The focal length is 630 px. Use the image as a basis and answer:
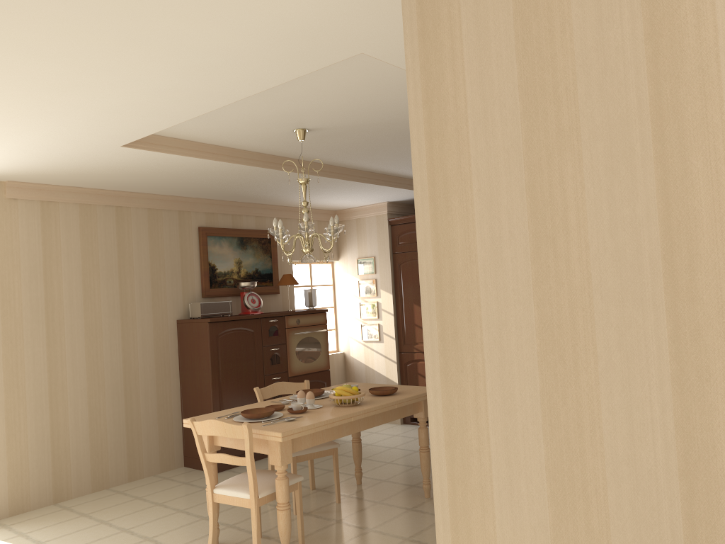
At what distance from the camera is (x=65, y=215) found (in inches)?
201

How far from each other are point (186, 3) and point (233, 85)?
835 millimetres

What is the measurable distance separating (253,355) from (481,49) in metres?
4.57

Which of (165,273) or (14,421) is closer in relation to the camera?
(14,421)

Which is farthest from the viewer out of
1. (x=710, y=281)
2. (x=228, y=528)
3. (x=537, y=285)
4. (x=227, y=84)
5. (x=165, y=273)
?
(x=165, y=273)

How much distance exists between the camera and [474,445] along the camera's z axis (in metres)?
1.76

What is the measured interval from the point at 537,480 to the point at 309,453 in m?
2.96

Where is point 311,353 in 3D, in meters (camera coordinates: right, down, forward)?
(-0.53, 0.84, 6.44)

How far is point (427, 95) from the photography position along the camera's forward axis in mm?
1848

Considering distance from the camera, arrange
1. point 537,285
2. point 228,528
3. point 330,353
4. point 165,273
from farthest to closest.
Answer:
1. point 330,353
2. point 165,273
3. point 228,528
4. point 537,285

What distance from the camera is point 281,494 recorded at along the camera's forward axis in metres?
3.42

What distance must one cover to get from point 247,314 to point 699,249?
5.15 meters

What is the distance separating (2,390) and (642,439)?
4.62 meters

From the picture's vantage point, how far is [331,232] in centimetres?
400

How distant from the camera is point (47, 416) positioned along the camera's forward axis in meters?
4.88

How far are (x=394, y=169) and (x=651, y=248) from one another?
441cm

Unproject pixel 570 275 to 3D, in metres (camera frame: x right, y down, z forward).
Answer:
(0.52, 0.01, 1.58)

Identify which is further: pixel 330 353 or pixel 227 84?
pixel 330 353

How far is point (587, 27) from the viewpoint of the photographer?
154 centimetres

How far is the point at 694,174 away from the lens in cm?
139

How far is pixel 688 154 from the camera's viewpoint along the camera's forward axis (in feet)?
4.60

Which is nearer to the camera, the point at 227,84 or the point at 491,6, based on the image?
the point at 491,6

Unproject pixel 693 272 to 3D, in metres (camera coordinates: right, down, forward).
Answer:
(0.74, 0.00, 1.40)
